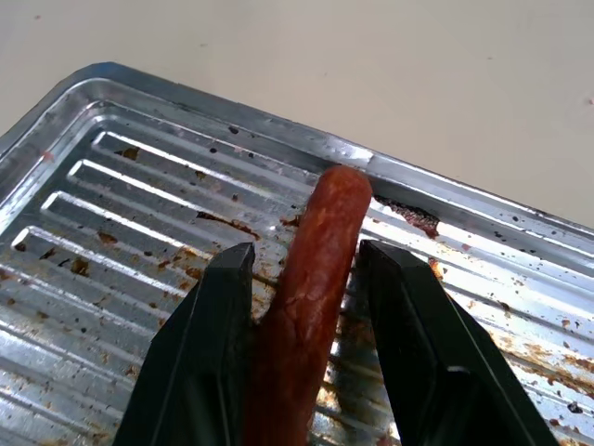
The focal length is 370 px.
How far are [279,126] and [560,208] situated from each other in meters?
0.10

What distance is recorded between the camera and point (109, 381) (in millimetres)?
96

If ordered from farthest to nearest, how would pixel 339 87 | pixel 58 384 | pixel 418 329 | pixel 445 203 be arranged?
pixel 339 87 → pixel 445 203 → pixel 58 384 → pixel 418 329

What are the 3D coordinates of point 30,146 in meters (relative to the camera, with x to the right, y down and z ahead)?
(-0.085, -0.025, 0.118)

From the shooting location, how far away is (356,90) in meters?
0.14

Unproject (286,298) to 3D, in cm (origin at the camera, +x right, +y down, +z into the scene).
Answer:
(-0.1, 1.8, 8.8)

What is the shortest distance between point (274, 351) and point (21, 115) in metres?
0.13

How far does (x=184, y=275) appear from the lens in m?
0.11

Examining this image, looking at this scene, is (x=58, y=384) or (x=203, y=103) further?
(x=203, y=103)

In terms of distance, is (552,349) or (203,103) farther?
(203,103)

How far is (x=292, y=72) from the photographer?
147 millimetres

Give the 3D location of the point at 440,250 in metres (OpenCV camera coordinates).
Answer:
(0.047, 0.008, 0.115)

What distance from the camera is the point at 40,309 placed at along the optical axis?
102 millimetres

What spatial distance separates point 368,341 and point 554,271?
6.4 cm

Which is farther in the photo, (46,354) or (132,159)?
(132,159)

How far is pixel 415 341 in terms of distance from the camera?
0.214 ft

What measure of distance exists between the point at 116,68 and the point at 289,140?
69mm

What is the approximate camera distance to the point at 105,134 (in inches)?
5.07

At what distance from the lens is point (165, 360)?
0.202 ft

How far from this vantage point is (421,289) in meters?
0.07

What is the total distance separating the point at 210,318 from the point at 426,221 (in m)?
0.08

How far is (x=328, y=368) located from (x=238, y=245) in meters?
0.04

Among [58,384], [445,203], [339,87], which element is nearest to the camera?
[58,384]
